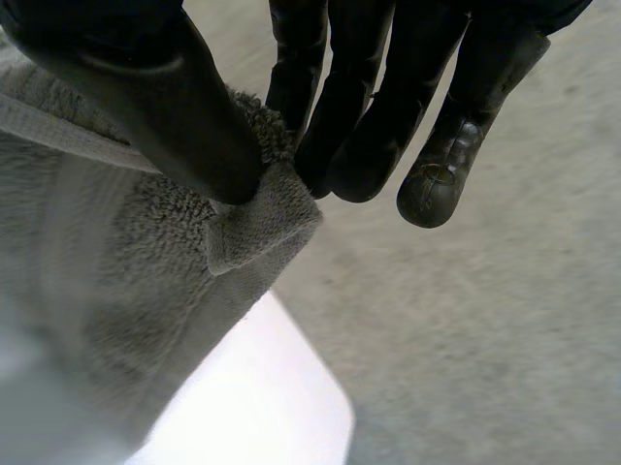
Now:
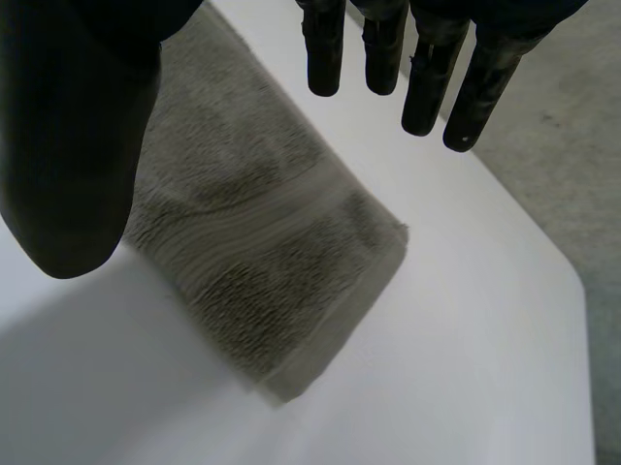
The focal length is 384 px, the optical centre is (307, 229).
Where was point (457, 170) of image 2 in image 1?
[255, 319]
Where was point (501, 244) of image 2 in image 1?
[278, 389]
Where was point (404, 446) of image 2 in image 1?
out of view
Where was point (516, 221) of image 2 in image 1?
[302, 363]
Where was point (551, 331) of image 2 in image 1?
out of view
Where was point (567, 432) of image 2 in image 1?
out of view
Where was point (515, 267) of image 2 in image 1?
[286, 411]
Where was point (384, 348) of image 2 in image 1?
out of view
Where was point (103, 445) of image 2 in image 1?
out of view
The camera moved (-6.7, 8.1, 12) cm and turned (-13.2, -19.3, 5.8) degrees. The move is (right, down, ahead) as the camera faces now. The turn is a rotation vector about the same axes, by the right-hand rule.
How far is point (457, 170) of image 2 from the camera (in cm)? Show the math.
Same point in image 1: (255, 319)
Lens distortion: small
Without the rotation = (255, 319) rotated by (13.2, 19.3, -5.8) degrees = (391, 227)
Disparity in x = 391 - 457 = -66 px
Pixels from centre = 391 - 307 = 84 px
Depth = (focal length * move right - pixels from centre * move ahead) / disparity = (384 * (-6.7) - 84 * 12) / (-66) = (-2572.8 - 1008) / (-66) = -3580.8 / (-66) = 54.3 cm
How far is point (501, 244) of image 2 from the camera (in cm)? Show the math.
Same point in image 1: (278, 389)
Lens distortion: small
Without the rotation = (278, 389) rotated by (13.2, 19.3, -5.8) degrees = (419, 292)
Disparity in x = 419 - 501 = -82 px
Pixels from centre = 419 - 307 = 112 px
Depth = (focal length * move right - pixels from centre * move ahead) / disparity = (384 * (-6.7) - 112 * 12) / (-82) = (-2572.8 - 1344) / (-82) = -3916.8 / (-82) = 47.8 cm
